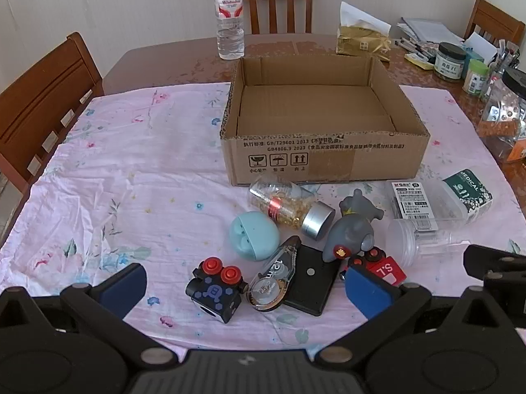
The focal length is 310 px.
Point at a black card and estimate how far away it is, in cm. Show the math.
Location: (310, 287)
Edge pixels: (294, 275), (331, 287)
Size in the image = √((331 − 294)² + (287 − 275)²) = 39 px
Real size ≈ 3.8 cm
Distance = focal length × real size / size in the image = 310 × 3.8 / 39 = 30.2 cm
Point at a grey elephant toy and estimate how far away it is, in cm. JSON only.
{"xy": [351, 234], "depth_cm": 27.1}
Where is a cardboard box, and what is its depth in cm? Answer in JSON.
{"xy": [314, 118], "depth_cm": 45.4}
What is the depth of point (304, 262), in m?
0.30
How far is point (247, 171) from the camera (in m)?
0.36
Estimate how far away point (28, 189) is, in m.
0.42
